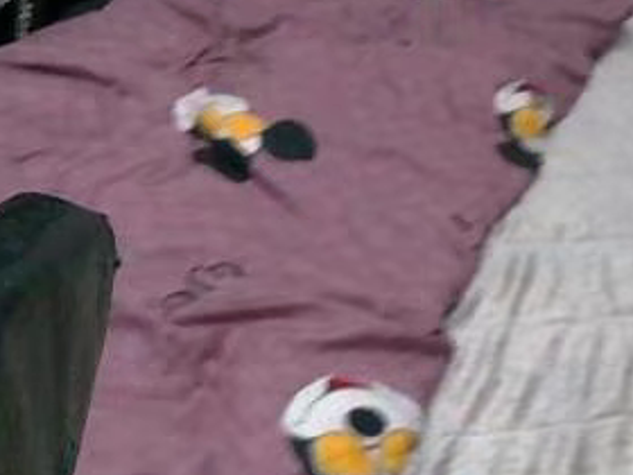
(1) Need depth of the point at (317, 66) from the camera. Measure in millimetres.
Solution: 854 mm.
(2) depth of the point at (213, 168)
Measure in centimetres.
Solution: 69.3 cm.
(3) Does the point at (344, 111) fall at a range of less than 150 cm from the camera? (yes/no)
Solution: Yes.
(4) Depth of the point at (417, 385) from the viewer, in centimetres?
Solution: 56.8 cm.
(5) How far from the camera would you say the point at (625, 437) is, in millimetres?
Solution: 584 mm.
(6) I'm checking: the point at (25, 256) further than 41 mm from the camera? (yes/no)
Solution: Yes.
